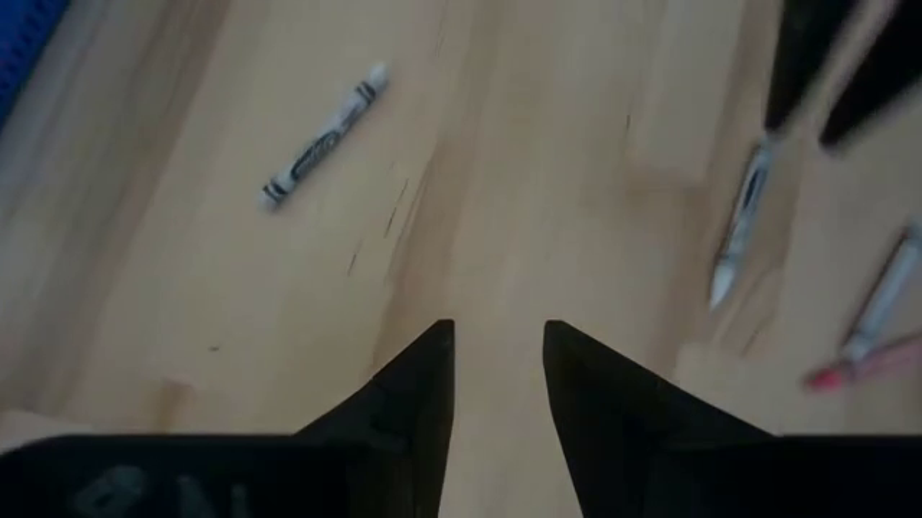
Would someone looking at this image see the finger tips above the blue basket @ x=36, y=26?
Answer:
no
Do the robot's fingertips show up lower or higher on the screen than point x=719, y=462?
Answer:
higher
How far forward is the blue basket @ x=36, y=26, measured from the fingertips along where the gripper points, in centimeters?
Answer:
~12.0 cm
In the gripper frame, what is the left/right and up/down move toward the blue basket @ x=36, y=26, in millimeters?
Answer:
left by 190 mm and up by 82 mm
